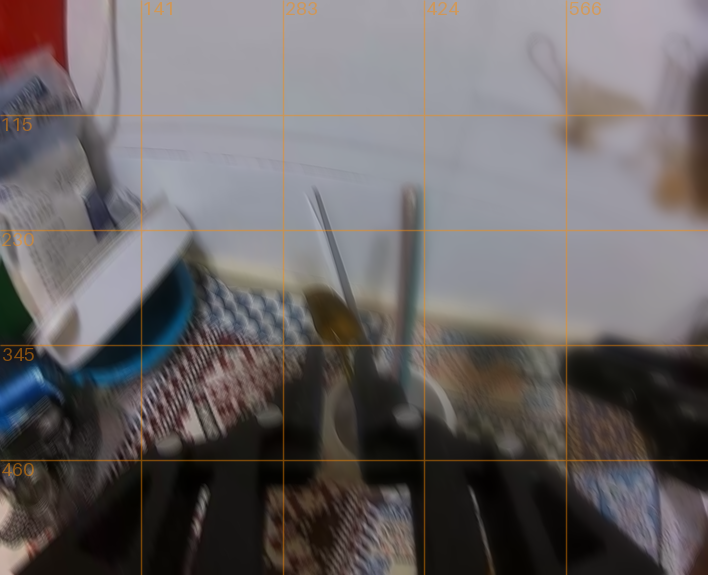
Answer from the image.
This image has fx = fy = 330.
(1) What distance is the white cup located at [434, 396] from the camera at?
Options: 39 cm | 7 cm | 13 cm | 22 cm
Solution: 22 cm
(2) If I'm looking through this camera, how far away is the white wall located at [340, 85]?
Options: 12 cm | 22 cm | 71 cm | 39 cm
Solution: 22 cm
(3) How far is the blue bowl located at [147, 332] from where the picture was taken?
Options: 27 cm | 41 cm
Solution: 27 cm
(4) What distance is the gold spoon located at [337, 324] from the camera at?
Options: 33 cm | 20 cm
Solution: 20 cm
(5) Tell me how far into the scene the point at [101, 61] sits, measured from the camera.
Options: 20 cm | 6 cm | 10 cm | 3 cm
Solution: 20 cm
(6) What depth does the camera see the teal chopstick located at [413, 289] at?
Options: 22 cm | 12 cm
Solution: 22 cm
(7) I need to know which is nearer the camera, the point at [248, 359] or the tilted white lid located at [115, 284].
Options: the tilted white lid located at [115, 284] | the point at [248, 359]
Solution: the tilted white lid located at [115, 284]
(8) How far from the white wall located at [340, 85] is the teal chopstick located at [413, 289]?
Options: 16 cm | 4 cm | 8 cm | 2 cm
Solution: 16 cm
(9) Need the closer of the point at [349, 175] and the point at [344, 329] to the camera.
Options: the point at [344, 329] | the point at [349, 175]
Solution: the point at [344, 329]
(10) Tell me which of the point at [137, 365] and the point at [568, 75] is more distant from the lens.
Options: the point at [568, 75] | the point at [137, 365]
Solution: the point at [137, 365]
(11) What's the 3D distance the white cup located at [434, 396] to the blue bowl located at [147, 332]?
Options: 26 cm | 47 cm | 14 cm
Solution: 26 cm
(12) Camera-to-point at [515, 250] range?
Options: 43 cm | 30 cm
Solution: 30 cm
